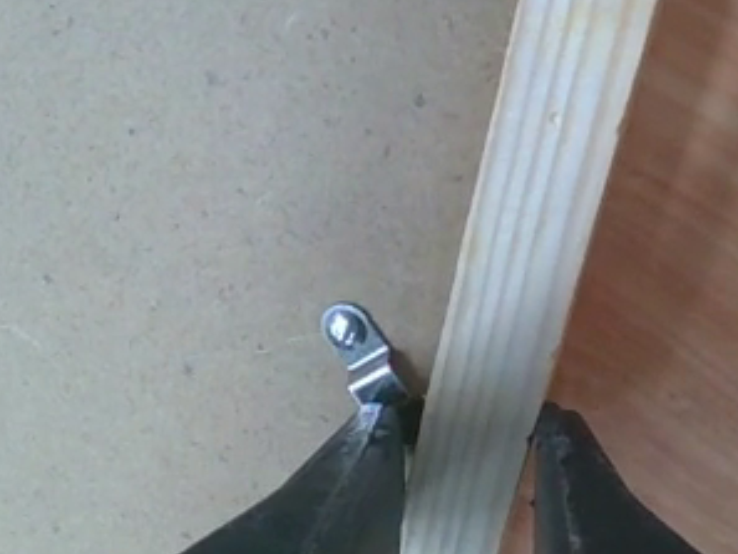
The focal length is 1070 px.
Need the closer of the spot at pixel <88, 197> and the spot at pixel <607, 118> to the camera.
spot at pixel <607, 118>

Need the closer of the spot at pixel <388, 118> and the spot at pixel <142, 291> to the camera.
spot at pixel <388, 118>

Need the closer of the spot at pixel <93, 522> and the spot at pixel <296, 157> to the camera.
spot at pixel <296, 157>

